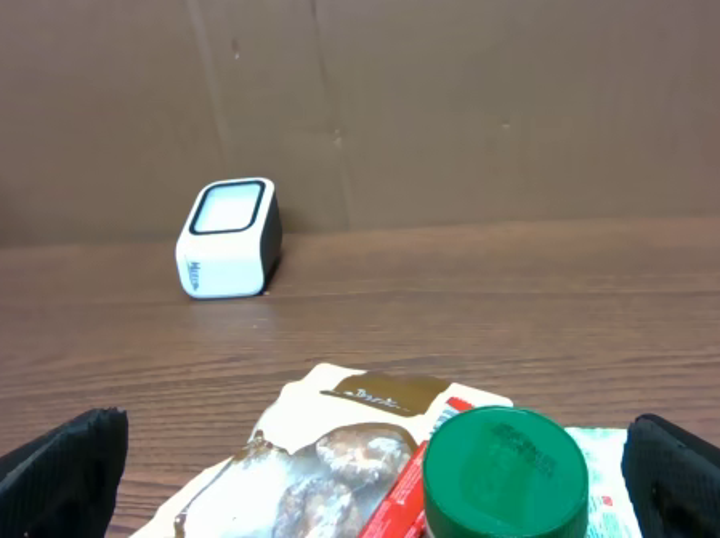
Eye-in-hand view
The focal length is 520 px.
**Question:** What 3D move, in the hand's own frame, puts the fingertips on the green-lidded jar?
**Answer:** right 5.1 cm; down 9.4 cm; forward 8.3 cm

